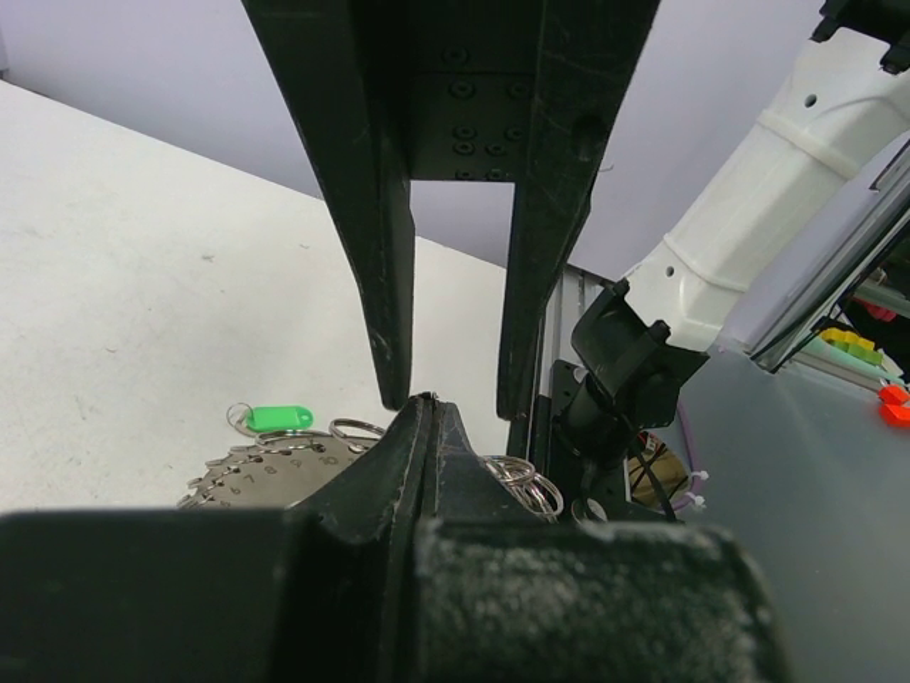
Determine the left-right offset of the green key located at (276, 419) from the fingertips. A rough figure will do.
It's 5 inches to the left.

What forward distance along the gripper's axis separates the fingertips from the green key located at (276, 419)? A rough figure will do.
Looks like 5 inches.

